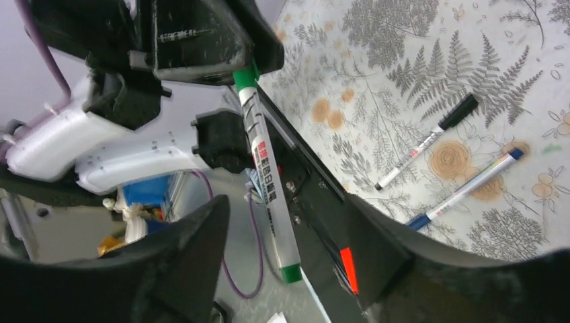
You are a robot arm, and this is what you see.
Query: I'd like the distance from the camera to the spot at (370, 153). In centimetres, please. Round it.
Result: Approx. 38 centimetres.
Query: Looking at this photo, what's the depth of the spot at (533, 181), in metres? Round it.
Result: Approx. 0.24 metres.
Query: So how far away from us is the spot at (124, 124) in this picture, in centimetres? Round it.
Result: Approx. 33 centimetres.
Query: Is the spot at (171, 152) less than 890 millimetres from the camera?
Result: Yes.
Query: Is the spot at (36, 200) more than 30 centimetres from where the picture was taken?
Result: Yes.
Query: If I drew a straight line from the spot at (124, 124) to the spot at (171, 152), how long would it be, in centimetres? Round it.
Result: Approx. 11 centimetres.
